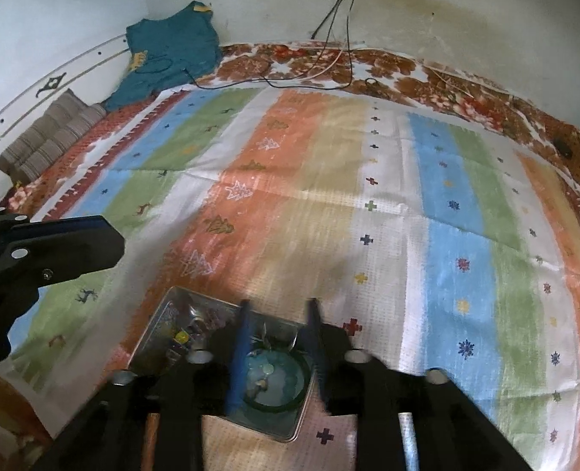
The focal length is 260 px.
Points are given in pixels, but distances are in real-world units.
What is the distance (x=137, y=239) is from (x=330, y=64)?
78.2 cm

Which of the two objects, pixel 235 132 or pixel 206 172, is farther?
pixel 235 132

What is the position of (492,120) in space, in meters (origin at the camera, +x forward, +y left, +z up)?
(0.572, -0.628, 0.364)

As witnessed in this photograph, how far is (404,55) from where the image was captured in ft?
2.329

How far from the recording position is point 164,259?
0.300 metres

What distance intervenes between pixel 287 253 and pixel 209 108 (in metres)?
0.473

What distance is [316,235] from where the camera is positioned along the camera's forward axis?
0.330 metres

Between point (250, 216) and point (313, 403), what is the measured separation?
0.802ft

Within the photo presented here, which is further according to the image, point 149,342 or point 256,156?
point 256,156

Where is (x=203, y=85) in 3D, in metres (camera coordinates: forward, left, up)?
(0.698, 0.269, 0.477)

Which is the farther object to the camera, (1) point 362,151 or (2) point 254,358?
(1) point 362,151

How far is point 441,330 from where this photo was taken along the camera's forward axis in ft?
0.793

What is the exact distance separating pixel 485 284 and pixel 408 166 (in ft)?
0.785

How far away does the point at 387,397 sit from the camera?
0.060 m

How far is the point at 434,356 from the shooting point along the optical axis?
0.223 metres

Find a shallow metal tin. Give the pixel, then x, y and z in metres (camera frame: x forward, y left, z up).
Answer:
(295, 432), at (0.134, -0.004, -0.127)

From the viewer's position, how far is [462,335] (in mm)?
236

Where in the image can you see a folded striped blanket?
(50, 138)

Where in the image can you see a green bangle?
(293, 403)

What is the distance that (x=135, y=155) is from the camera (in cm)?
46.5
